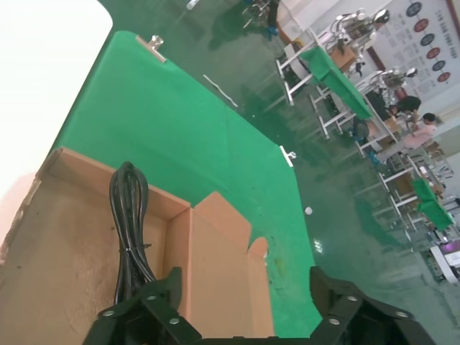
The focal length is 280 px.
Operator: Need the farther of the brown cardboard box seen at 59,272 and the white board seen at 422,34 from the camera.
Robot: the white board
